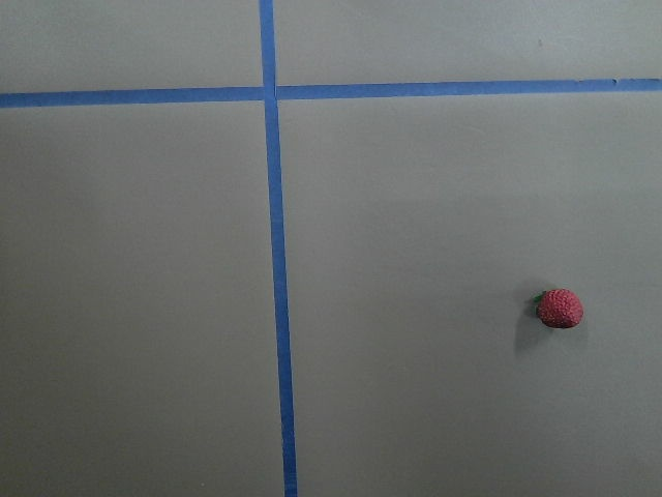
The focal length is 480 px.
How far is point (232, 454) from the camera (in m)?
0.367
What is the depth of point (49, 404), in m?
0.354
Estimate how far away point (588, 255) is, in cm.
37.7
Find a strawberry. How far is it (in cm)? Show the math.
Location: (560, 310)
Edge pixels: (558, 289), (558, 327)
Size in the image = 327 − 289 = 38 px
Real size ≈ 2.9 cm
Depth = focal length × real size ÷ size in the image = 480 × 2.9 ÷ 38 = 36.6 cm
